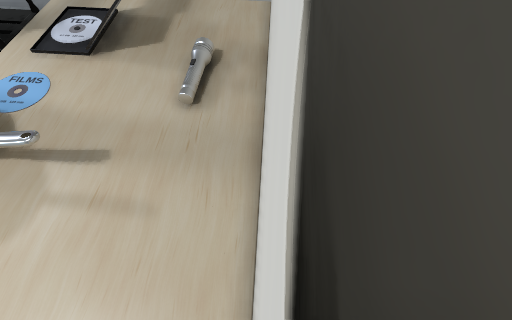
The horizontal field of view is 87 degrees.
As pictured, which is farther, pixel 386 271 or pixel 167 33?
pixel 167 33

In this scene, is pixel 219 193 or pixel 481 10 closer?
pixel 481 10

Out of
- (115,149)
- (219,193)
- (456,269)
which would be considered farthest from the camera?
(115,149)

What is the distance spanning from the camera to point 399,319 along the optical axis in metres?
0.299

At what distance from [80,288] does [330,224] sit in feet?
1.536

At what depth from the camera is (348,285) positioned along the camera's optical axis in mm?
467

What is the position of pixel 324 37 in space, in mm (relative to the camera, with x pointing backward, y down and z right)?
(-794, -357, 200)

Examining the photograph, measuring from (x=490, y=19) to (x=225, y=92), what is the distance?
1.407ft

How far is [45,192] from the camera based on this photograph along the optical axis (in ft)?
1.394

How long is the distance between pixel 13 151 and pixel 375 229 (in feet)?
1.962

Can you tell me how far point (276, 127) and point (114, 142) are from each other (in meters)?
0.508

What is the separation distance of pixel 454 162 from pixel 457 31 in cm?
11.3

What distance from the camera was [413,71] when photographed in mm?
301

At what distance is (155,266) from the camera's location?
0.367 m

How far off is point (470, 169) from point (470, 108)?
0.158 ft

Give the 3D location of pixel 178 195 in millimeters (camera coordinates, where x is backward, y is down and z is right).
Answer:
(-426, 56, -121)

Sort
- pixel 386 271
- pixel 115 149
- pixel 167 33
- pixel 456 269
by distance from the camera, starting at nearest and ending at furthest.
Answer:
pixel 456 269 < pixel 386 271 < pixel 115 149 < pixel 167 33

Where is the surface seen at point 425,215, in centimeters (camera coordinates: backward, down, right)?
(-26.4, 5.4, 16.4)

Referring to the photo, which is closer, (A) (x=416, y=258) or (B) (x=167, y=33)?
(A) (x=416, y=258)

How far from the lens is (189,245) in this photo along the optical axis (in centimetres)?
38.3

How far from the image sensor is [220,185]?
437 millimetres

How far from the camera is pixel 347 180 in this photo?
0.506 m

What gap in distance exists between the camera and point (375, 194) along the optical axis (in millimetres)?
381
